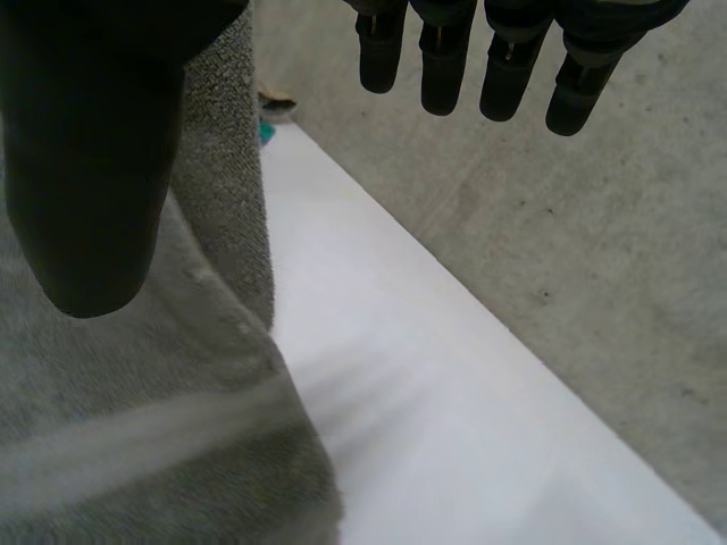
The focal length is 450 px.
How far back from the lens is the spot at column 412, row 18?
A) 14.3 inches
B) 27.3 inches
B)
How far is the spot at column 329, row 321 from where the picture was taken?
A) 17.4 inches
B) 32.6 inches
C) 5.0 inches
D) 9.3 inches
A)
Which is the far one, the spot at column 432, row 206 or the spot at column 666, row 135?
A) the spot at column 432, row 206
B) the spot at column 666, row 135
A)
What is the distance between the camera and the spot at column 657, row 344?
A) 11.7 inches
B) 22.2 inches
B)
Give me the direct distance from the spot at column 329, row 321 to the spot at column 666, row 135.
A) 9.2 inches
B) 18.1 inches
B)
